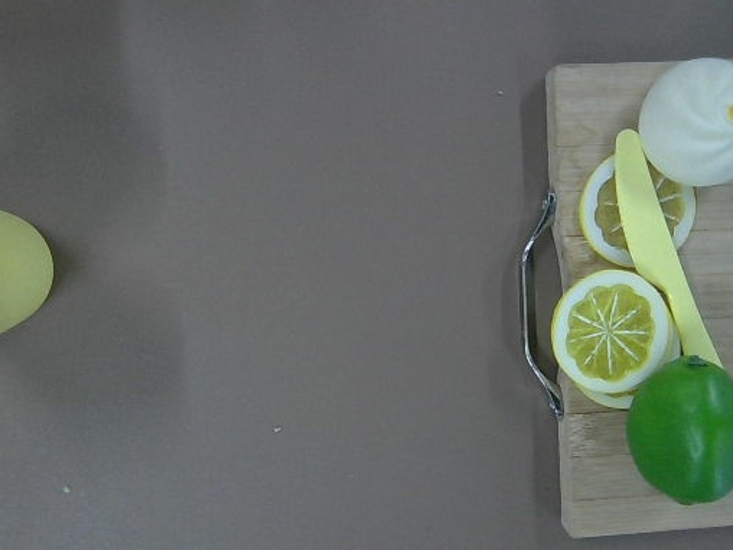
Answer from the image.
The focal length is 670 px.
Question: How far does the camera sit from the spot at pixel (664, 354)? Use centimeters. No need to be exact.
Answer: Around 32 cm

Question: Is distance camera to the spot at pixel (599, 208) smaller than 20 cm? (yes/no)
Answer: No

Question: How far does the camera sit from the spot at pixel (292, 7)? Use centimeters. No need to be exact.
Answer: Around 34 cm

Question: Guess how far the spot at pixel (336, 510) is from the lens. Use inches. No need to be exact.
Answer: Around 14 in

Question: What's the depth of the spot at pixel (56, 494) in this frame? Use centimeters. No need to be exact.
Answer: Around 35 cm

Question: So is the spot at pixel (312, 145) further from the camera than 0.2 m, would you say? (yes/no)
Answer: Yes

